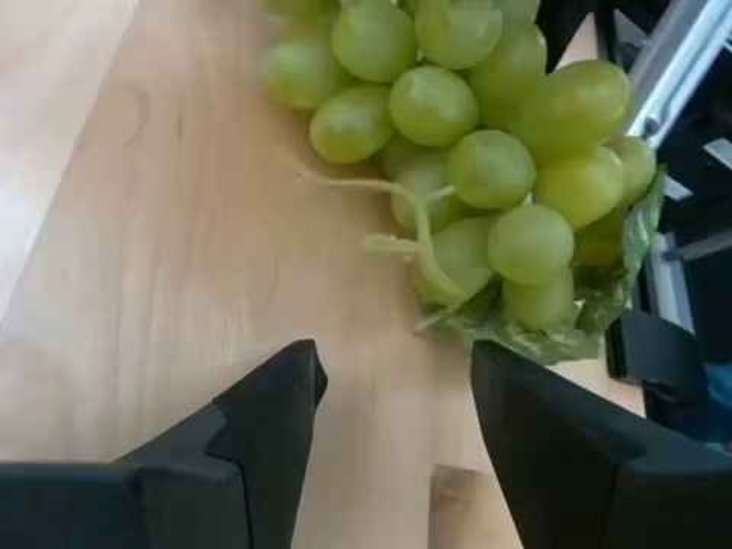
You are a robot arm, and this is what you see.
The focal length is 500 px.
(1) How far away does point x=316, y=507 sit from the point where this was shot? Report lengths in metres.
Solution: 0.095 m
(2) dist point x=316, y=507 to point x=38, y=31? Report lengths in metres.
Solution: 0.110 m
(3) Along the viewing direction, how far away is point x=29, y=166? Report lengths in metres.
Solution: 0.088 m
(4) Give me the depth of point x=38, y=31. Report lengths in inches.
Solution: 3.8 in
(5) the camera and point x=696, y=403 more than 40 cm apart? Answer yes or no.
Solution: no
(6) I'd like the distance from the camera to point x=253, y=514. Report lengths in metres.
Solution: 0.063 m
